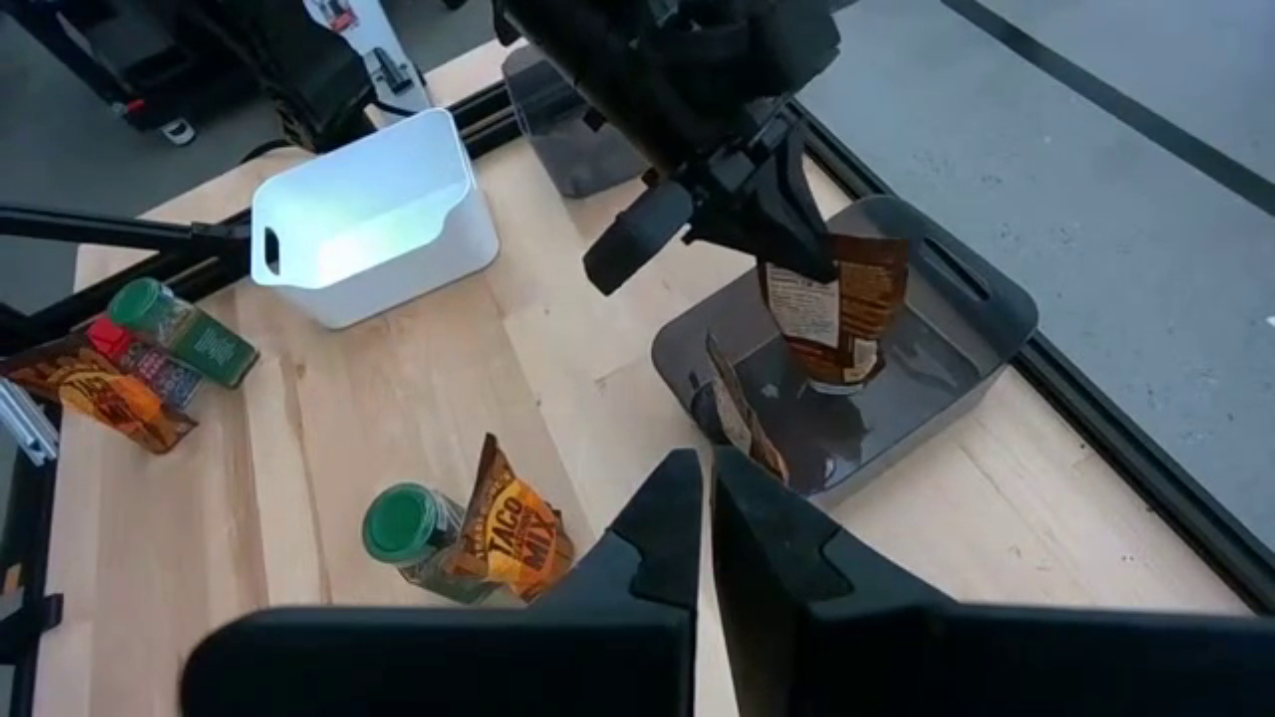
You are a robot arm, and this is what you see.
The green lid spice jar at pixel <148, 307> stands 11 cm high.
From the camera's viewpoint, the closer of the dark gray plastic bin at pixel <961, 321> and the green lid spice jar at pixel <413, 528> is the green lid spice jar.
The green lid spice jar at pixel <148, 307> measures 4 cm across.
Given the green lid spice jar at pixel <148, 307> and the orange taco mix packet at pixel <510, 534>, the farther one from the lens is the green lid spice jar.
